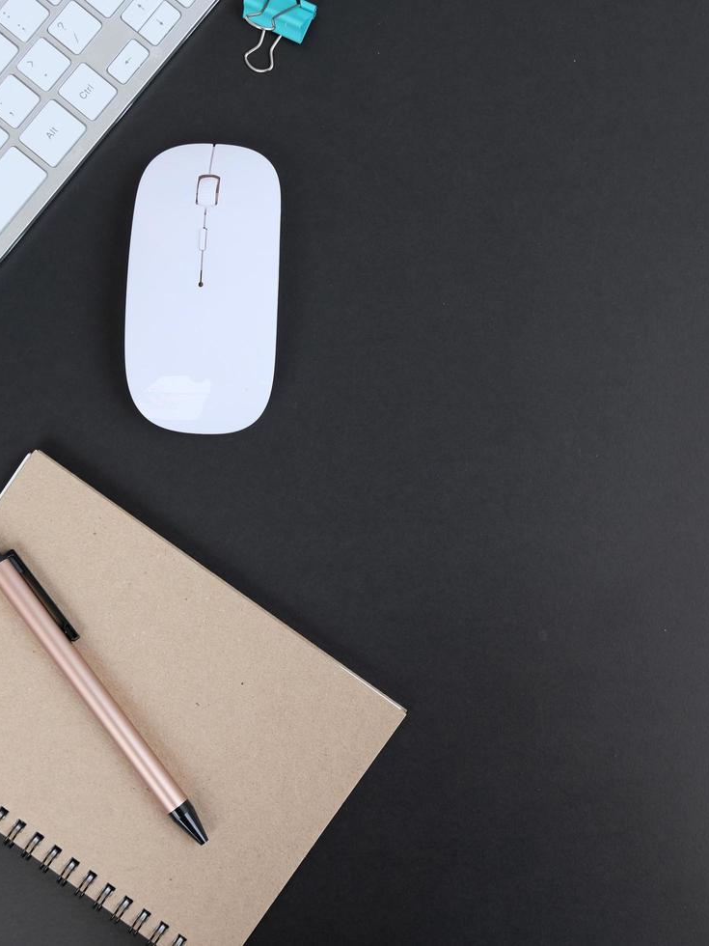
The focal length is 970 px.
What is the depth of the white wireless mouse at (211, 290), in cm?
56.5
